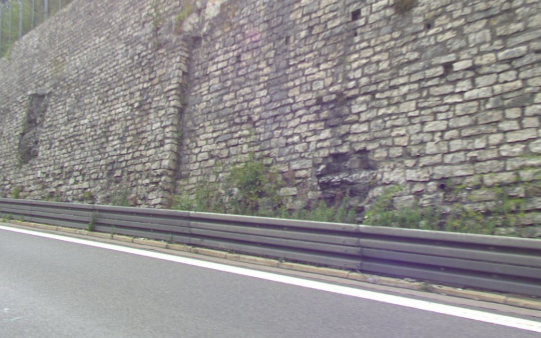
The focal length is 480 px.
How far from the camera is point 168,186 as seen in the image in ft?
37.8

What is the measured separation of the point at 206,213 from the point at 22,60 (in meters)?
17.9

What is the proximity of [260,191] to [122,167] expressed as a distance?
16.3ft

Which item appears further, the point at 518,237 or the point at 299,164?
the point at 299,164

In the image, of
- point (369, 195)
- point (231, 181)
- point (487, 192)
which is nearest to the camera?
point (487, 192)

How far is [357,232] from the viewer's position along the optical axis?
6902 mm

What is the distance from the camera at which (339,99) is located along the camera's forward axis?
888 cm

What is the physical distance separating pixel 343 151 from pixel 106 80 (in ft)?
29.8

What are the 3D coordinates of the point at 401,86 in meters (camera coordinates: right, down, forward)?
(2.20, -1.35, 7.92)

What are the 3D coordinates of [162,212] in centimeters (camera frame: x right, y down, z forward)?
(-225, 88, 1019)

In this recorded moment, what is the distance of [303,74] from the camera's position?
31.2 feet

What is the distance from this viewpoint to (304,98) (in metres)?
9.40

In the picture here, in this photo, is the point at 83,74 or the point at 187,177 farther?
the point at 83,74

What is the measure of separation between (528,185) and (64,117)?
564 inches

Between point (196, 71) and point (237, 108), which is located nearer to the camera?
point (237, 108)

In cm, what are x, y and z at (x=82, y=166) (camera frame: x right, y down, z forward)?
(-556, -8, 1457)

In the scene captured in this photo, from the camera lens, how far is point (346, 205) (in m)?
7.59

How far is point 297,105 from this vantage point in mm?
9463

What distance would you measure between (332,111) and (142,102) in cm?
624

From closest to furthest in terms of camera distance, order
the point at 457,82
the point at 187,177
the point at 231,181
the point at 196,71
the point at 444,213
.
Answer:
the point at 444,213 < the point at 457,82 < the point at 231,181 < the point at 187,177 < the point at 196,71

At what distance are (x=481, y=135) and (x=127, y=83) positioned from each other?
402 inches

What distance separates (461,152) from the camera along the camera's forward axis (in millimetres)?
7005

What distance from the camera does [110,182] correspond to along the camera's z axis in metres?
13.2
